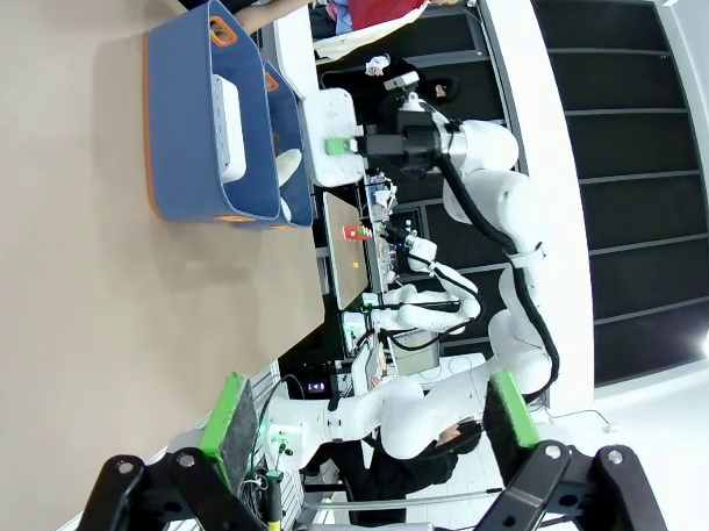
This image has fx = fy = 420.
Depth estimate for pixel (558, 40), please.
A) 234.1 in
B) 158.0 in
B) 158.0 in
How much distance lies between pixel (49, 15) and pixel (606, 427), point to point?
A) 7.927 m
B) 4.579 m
B) 4.579 m
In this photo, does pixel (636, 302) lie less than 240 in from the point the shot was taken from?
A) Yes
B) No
A) Yes
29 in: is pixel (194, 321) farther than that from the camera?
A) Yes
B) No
B) No
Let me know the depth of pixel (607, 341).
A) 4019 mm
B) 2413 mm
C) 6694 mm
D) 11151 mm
A) 4019 mm
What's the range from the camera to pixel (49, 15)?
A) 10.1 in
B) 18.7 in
A) 10.1 in
